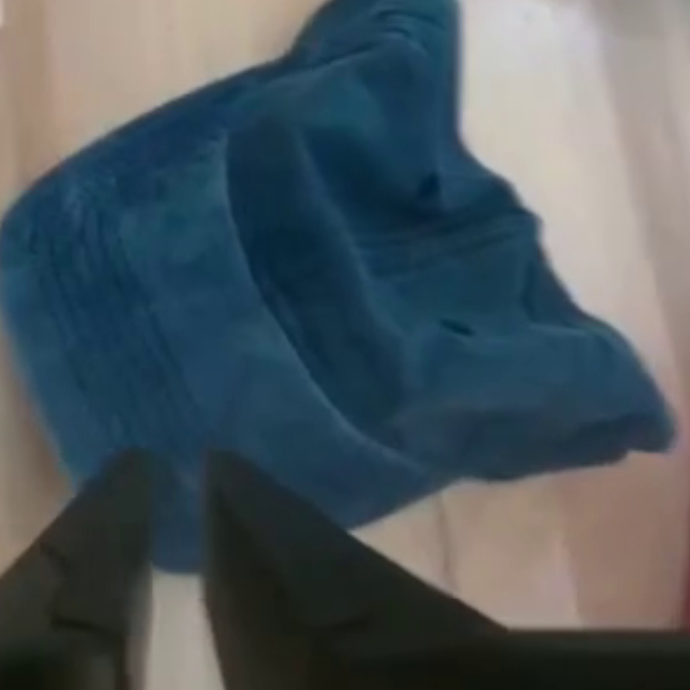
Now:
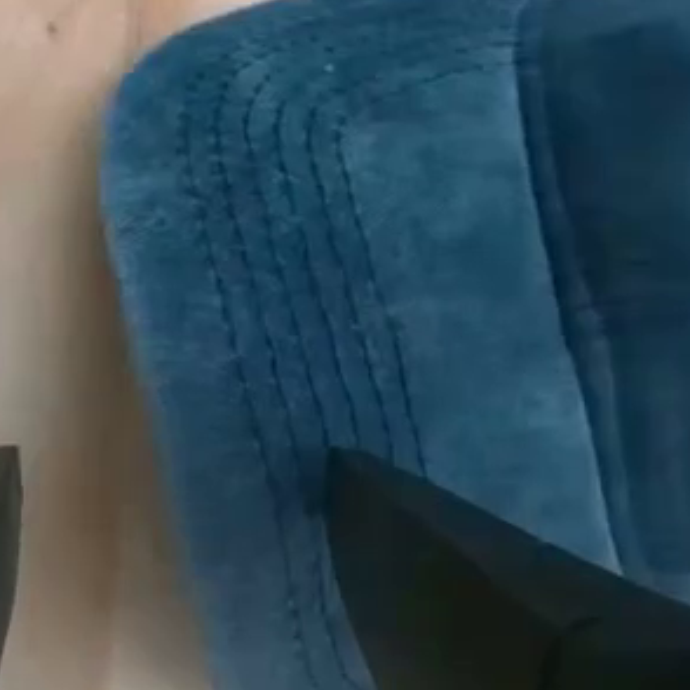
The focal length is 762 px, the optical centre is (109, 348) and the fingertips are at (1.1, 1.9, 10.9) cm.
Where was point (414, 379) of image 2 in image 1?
[171, 341]
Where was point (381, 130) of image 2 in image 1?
[141, 209]
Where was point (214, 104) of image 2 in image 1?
[49, 219]
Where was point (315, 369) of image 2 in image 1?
[112, 347]
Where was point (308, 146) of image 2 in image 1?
[99, 231]
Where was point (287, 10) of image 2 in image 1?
[95, 150]
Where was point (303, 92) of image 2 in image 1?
[98, 200]
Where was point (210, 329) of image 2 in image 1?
[51, 338]
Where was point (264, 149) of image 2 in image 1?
[75, 238]
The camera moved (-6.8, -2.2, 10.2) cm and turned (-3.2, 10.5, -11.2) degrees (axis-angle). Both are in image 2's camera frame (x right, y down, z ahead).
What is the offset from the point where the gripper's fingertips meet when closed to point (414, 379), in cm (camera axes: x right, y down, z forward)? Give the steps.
Same point in image 1: (171, 341)
Lens distortion: small
Without the rotation = (171, 341) rotated by (3.2, -10.5, 11.2) degrees = (36, 297)
Disparity in x = 36 − 414 = -378 px
Pixels from centre = 36 − 109 = -73 px
Depth = (focal length × move right − pixels from centre × move ahead) ÷ disparity = (762 × (-6.8) − (-73) × 10.2) ÷ (-378) = (-5181.6 − (-744.6)) ÷ (-378) = -4437 ÷ (-378) = 11.7 cm
Right of the camera = (x − centre x) × depth ÷ focal length = (414 − 109) × 11.7 ÷ 762 = 4.7 cm
Down from the camera = (y − centre y) × depth ÷ focal length = (379 − 348) × 11.7 ÷ 762 = 0.5 cm
From the fingertips = (right, down, depth) − fingertips = (4.7, 0.5, 11.7) − (1.1, 1.9, 10.9) = (3.6, -1.4, 0.8) cm
Between the fingers? maybe
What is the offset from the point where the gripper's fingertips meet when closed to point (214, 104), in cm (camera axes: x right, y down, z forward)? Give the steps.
Same point in image 1: (49, 219)
Lens distortion: small
Without the rotation = (49, 219) rotated by (3.2, -10.5, 11.2) degrees = (-64, 147)
Disparity in x = -64 − 214 = -278 px
Pixels from centre = -64 − 109 = -173 px
Depth = (focal length × move right − pixels from centre × move ahead) ÷ disparity = (762 × (-6.8) − (-173) × 10.2) ÷ (-278) = (-5181.6 − (-1764.6)) ÷ (-278) = -3417 ÷ (-278) = 12.3 cm
Right of the camera = (x − centre x) × depth ÷ focal length = (214 − 109) × 12.3 ÷ 762 = 1.7 cm
Down from the camera = (y − centre y) × depth ÷ focal length = (104 − 348) × 12.3 ÷ 762 = -3.9 cm
From the fingertips = (right, down, depth) − fingertips = (1.7, -3.9, 12.3) − (1.1, 1.9, 10.9) = (0.6, -5.8, 1.4) cm
Between the fingers? no
